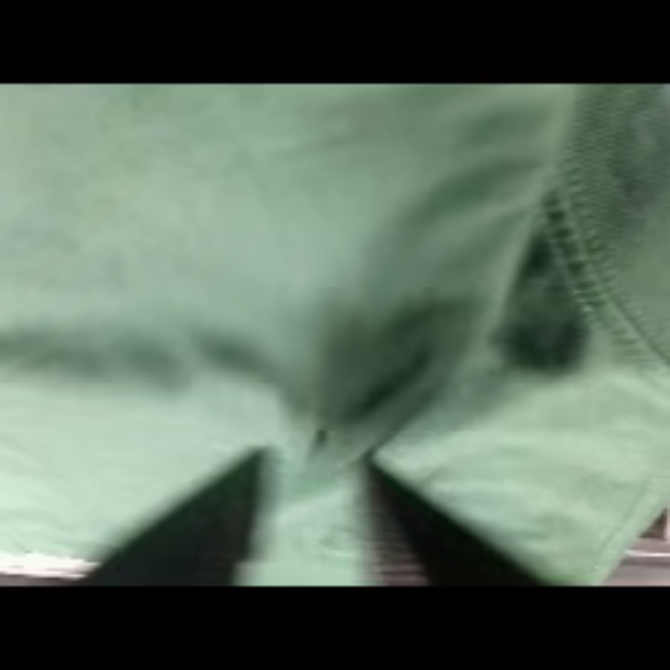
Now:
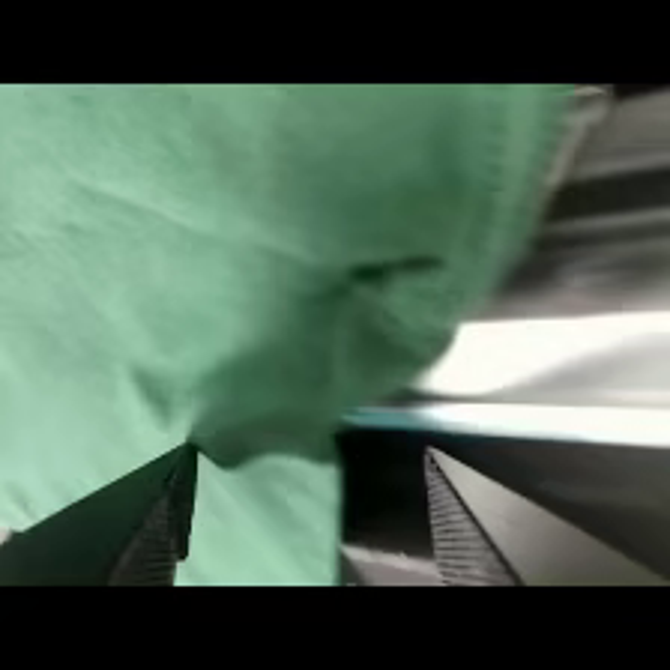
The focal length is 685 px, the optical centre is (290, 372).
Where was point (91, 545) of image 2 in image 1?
on the gripper
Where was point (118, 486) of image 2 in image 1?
on the gripper
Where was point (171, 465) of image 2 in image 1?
on the gripper
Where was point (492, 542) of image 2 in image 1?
on the gripper
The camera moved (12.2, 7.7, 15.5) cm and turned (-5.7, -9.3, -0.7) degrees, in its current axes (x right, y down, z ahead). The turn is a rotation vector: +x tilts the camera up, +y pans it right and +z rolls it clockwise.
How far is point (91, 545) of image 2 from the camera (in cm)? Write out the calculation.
In image 1: it moves with the camera, so can't triangulate
Depth by eye ≈ 10.9 cm
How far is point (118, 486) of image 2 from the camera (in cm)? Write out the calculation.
In image 1: it moves with the camera, so can't triangulate
Depth by eye ≈ 13.6 cm
